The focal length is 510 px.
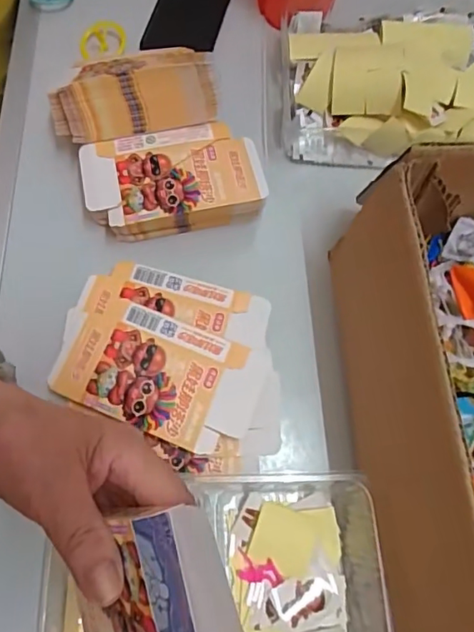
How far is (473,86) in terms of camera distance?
466mm

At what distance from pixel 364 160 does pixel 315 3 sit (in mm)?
172

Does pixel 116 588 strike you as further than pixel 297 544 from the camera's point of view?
No

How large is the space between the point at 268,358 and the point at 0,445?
8.64 inches

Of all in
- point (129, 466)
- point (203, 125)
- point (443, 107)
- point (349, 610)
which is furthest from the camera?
point (443, 107)

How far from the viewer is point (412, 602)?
0.317 m

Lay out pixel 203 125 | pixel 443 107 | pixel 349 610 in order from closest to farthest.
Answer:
pixel 349 610 → pixel 203 125 → pixel 443 107

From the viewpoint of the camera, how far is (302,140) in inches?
18.12

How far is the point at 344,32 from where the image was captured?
505mm

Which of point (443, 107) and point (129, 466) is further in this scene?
point (443, 107)

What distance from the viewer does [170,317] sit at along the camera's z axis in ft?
1.315

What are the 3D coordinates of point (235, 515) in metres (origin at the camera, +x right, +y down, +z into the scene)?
(-0.004, 0.138, 0.388)

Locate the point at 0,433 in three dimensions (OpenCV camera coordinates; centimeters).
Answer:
(-11.8, 5.6, 25.3)

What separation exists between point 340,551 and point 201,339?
0.173 m

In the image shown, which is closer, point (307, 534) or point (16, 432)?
point (16, 432)

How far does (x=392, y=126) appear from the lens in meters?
0.457

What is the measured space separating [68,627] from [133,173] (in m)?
0.325

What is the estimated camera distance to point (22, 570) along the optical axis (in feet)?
1.325

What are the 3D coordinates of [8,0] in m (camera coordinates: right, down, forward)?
(-0.249, -0.345, 0.496)

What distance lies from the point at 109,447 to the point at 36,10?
0.506 meters

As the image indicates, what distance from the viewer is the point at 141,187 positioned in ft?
1.336

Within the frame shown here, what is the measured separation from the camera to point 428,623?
30.5 cm
